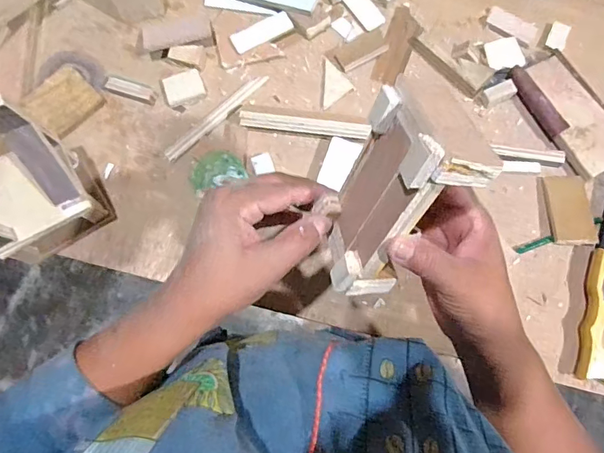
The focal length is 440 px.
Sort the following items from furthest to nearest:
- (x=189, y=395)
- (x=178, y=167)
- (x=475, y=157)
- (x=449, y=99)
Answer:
(x=178, y=167)
(x=189, y=395)
(x=449, y=99)
(x=475, y=157)

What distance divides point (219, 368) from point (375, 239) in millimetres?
135

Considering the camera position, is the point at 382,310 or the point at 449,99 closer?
the point at 449,99

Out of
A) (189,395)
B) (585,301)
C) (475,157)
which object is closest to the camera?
(475,157)

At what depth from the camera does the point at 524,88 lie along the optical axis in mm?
505

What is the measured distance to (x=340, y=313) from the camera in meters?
0.480

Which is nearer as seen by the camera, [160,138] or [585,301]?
[585,301]

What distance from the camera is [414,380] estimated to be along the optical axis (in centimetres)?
30.0

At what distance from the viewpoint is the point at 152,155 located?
543 mm

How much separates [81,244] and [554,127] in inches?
22.13

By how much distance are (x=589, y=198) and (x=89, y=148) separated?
1.963ft

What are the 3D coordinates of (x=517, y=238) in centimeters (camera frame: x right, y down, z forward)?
(25.1, 1.3, 48.4)

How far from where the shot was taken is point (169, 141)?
547 mm

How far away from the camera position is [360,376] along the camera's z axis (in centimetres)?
30.2

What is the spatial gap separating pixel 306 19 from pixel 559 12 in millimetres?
336

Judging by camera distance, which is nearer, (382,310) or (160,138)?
(382,310)

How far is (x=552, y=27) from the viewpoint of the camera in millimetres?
529

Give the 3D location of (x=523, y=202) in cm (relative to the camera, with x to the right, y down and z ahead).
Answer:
(26.3, -2.9, 49.2)

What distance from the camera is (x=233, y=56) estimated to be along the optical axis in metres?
0.555

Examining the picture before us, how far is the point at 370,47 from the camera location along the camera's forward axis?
1.790 feet

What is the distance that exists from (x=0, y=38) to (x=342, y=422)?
1.936ft

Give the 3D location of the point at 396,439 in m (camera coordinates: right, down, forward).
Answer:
(0.058, 0.128, 0.260)

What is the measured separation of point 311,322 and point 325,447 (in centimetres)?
22.1
